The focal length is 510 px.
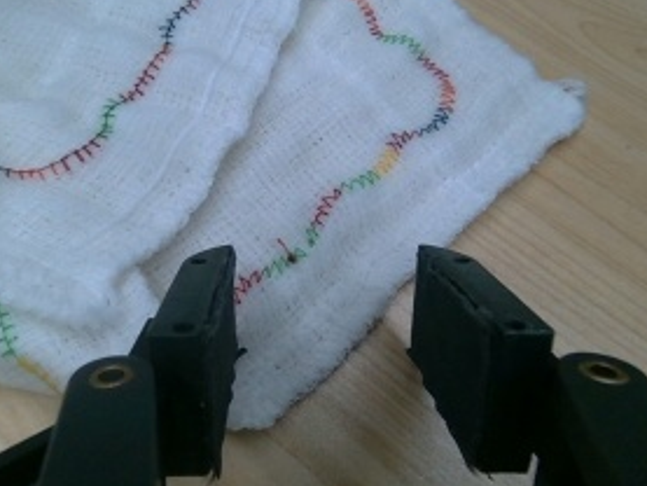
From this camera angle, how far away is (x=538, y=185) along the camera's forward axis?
14.2 cm

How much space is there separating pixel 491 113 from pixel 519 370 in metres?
0.098

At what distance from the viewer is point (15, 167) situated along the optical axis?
91 mm

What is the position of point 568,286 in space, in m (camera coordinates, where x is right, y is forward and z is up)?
(0.059, 0.128, -0.011)

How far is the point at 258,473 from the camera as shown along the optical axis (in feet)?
0.323

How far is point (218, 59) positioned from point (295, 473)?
9.5cm

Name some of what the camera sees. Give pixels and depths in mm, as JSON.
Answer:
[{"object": "cloth", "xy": [92, 120], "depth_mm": 101}]

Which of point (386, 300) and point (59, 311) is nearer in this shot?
point (59, 311)

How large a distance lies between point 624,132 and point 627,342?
0.067m

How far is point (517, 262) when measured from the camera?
0.130m

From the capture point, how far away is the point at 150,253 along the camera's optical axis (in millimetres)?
90

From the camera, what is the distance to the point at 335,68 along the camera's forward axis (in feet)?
0.482

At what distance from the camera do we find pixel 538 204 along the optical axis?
0.457ft

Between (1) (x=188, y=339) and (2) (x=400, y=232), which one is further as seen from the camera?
(2) (x=400, y=232)

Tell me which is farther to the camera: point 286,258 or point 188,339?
point 286,258

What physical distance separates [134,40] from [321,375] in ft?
0.290

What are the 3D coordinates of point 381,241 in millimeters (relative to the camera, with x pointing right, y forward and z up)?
(13, 117, 0)

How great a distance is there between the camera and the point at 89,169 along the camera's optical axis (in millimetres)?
95
